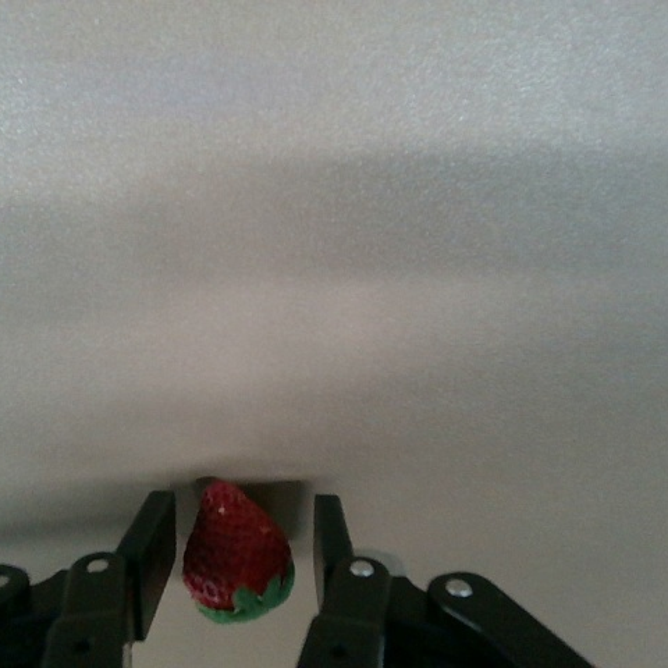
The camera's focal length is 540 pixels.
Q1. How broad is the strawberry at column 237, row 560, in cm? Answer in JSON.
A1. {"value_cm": 2.9}

